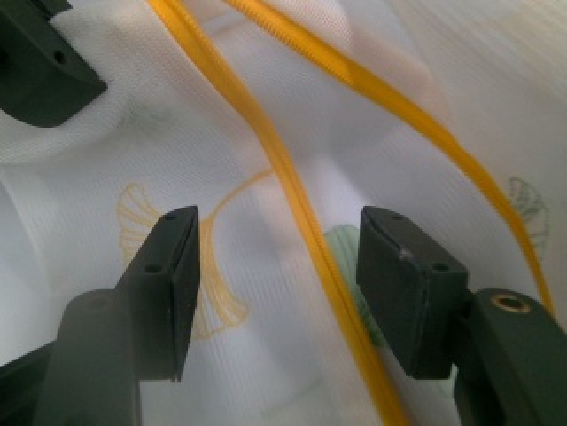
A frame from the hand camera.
Operator: From the camera's viewpoint, is the surface at (x=486, y=39) closer in than the surface at (x=442, y=268)?
Robot: Nope
Operator: i need the depth for the yellow zipper at (x=298, y=213)
Measure in centimeters. Roughly is fine. Just the number.
Robot: 10
Operator: What's the depth to the surface at (x=270, y=116)? Measure in centimeters. Roughly is fine. Just the number.
Robot: 11
Operator: Let me know the depth of the surface at (x=247, y=87). Measure in centimeters. Roughly is fine. Just the number.
Robot: 11
Operator: Find the distance between the surface at (x=454, y=155) and the camera. Measure in centimeters. Roughly is fine. Just the number.
Robot: 10
Operator: Can you estimate how far the yellow zipper at (x=298, y=213) is from the surface at (x=454, y=155)? Measure in centimeters. Roughly is fine. Just the number.
Robot: 4
Operator: How far does the surface at (x=247, y=87) sit from the surface at (x=486, y=39)? Measure in centimeters. Roughly is fine. Just the number.
Robot: 7
